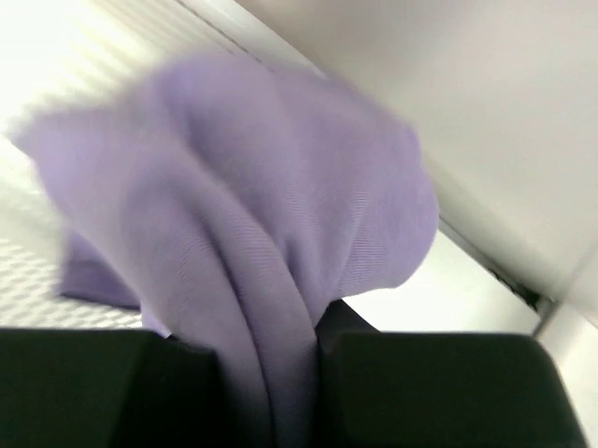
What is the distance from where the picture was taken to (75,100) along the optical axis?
30.0 centimetres

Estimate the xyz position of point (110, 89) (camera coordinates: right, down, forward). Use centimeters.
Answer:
(-16.5, -11.1, 30.6)

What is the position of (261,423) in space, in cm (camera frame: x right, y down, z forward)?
(-0.9, 3.8, 6.8)

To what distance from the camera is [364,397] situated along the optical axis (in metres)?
0.030

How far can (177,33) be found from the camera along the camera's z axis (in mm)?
306

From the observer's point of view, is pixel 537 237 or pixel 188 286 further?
pixel 537 237

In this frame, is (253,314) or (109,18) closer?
(253,314)

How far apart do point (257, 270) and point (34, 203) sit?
0.990 feet

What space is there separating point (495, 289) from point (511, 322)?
0.164 ft

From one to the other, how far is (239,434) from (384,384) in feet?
0.136

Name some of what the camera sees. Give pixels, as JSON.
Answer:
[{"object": "lavender t-shirt", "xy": [252, 206]}]

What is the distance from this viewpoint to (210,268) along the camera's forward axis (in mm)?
89

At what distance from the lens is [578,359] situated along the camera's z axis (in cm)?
46.4

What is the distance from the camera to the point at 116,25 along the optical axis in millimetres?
301

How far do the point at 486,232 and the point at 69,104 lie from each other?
43.1 centimetres

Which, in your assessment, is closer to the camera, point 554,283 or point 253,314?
point 253,314

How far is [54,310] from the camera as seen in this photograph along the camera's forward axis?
29.9 centimetres

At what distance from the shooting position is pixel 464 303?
425 millimetres
